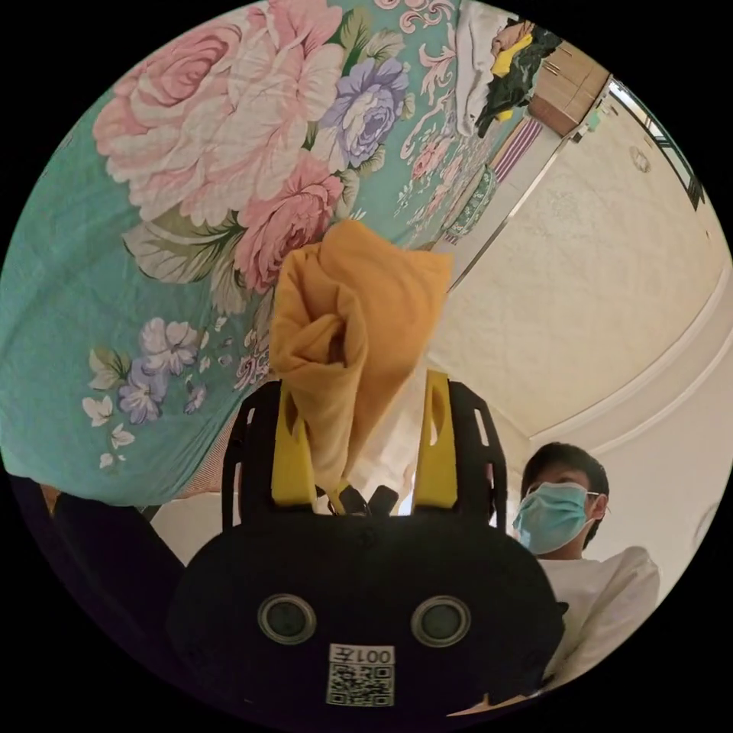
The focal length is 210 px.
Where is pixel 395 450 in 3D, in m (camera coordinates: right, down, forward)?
(0.170, 0.505, 1.359)

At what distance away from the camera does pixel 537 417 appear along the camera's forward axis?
6.594ft

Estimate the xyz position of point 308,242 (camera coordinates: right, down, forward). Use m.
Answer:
(-0.057, -0.122, 0.173)

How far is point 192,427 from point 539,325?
2.027 metres

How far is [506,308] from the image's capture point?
56.84 inches

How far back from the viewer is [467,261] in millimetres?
1364

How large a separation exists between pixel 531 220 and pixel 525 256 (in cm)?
26.4

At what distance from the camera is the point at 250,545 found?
4.2 cm

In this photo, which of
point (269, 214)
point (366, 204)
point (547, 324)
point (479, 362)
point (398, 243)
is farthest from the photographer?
point (479, 362)

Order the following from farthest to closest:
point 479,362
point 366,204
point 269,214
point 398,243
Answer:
1. point 479,362
2. point 398,243
3. point 366,204
4. point 269,214

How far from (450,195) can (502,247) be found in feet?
2.959

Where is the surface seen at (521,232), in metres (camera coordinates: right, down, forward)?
(1.028, -0.955, 1.047)

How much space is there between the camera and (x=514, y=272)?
4.083 ft

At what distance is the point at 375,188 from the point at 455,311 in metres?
1.645

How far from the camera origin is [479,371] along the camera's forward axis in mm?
1952

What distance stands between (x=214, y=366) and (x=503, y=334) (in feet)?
6.373

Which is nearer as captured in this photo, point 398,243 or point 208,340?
point 208,340

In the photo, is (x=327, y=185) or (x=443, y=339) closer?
(x=327, y=185)

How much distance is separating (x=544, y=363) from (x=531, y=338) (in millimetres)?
322

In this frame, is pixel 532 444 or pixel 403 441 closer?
pixel 403 441

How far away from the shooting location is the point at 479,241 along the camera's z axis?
1232 mm

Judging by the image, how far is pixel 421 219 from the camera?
0.511m

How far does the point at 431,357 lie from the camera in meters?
2.059
